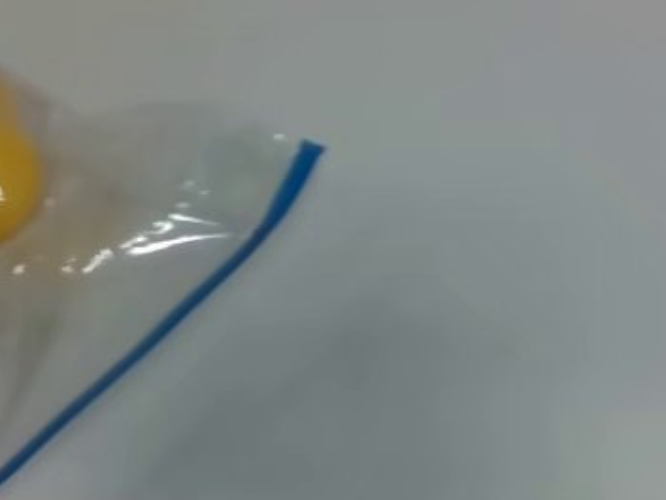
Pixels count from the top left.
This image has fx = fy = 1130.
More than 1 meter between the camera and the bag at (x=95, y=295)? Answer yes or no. no
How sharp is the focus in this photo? The photo is rather soft and slightly blurry.
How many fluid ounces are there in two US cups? There are 16 US fluid ounces in two US cups.
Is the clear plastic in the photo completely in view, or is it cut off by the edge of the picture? It is cut off by the left edge of the picture.
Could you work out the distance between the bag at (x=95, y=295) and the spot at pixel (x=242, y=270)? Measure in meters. 0.068
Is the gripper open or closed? Can't tell; no gripper is visible
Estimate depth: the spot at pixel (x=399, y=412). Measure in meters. 0.460
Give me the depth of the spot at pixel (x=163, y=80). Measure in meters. 0.630
